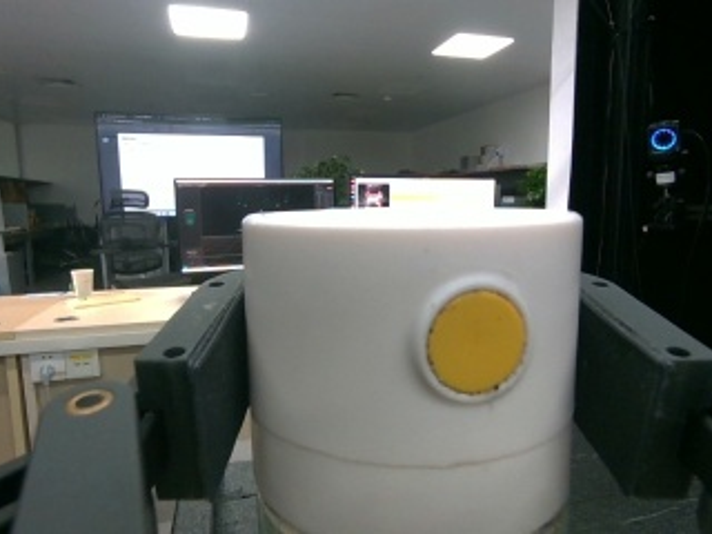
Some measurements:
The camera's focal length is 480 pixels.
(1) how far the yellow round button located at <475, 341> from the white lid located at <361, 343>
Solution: 14 mm
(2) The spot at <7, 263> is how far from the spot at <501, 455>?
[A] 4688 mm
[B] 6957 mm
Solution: A
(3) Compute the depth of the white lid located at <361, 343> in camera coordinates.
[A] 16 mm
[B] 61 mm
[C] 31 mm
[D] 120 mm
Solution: B
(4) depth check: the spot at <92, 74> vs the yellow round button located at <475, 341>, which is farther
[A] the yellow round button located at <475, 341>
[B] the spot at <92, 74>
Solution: B
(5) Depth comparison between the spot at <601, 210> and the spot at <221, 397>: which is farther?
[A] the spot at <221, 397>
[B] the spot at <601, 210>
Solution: B
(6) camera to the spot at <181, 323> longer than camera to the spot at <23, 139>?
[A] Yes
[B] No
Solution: B
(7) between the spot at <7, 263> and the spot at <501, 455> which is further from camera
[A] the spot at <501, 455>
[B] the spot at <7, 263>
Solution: B
